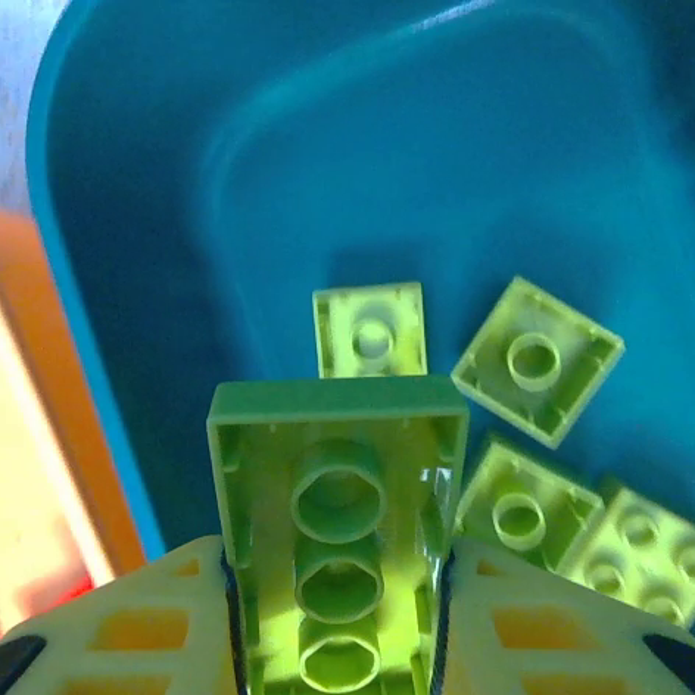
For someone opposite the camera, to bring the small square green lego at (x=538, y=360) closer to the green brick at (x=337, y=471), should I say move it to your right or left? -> Right
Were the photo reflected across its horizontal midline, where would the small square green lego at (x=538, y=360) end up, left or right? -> Right
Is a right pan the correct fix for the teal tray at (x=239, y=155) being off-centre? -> No
